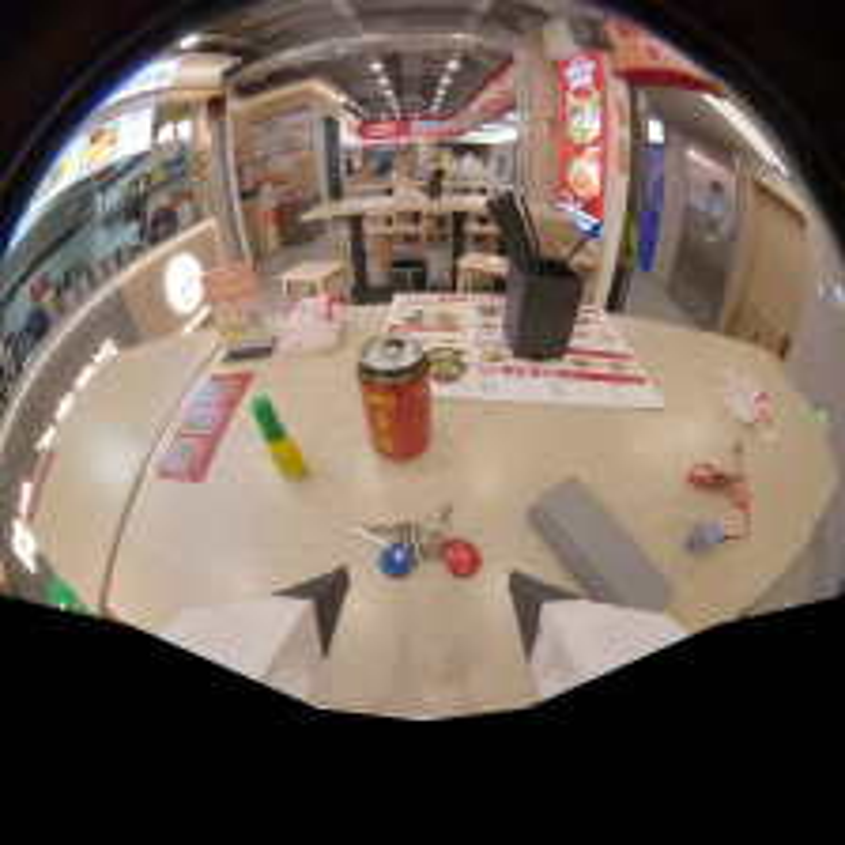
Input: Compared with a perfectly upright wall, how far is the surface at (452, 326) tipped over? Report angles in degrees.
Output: 90°
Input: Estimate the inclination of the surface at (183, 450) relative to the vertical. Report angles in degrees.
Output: 90°
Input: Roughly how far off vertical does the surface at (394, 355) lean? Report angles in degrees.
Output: 86°
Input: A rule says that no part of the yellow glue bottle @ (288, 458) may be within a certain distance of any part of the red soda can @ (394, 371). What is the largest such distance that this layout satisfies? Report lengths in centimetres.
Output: 6.6 centimetres
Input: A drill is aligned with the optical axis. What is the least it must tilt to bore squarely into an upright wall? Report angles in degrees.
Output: 47°
